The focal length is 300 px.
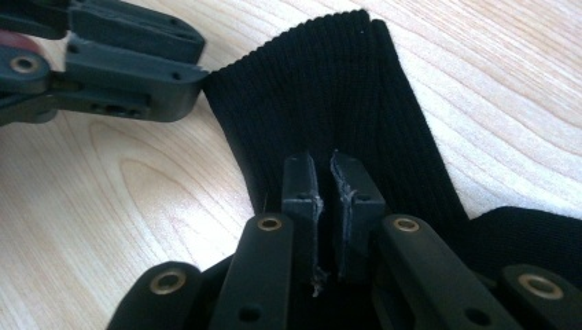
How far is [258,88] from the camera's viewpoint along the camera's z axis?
0.355 feet

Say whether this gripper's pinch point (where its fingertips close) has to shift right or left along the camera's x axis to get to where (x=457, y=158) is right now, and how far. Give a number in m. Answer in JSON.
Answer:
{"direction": "right", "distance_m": 0.054}

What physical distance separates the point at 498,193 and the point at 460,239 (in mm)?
34

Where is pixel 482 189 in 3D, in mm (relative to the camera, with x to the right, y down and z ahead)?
(69, 9, 107)

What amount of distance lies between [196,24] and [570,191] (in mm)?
169

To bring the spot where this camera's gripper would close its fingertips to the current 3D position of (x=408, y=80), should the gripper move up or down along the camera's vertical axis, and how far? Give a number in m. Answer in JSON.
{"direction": "up", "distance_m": 0.038}

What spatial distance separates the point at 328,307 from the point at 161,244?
0.248 ft

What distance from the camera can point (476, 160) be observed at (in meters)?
0.110

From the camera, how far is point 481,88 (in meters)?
0.115

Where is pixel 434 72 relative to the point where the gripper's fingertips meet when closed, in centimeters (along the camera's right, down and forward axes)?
(4.9, -4.4, 0.8)

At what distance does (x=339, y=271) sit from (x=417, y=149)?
0.145 ft

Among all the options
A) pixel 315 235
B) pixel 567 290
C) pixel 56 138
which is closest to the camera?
pixel 567 290

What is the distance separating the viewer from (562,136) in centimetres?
10.7

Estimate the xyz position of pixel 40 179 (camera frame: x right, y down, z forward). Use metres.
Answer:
(-0.120, 0.007, 0.142)

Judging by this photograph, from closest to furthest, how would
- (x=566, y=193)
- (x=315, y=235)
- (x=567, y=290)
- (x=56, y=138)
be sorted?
(x=567, y=290), (x=315, y=235), (x=566, y=193), (x=56, y=138)

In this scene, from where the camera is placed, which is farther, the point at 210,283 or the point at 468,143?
the point at 468,143

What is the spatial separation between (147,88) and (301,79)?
5.0 cm

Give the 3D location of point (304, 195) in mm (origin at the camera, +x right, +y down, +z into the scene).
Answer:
(3, 8, 77)

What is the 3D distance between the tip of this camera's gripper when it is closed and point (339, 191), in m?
0.031

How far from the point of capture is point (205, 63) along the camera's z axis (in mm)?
141

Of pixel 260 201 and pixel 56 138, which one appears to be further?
pixel 56 138

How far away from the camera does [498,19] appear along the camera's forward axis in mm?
120

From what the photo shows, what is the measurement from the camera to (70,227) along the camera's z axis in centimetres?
13.3

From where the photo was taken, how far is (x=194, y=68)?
9.8cm

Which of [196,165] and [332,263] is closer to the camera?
[332,263]

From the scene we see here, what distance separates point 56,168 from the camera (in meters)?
0.142

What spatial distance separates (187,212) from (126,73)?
0.061 meters
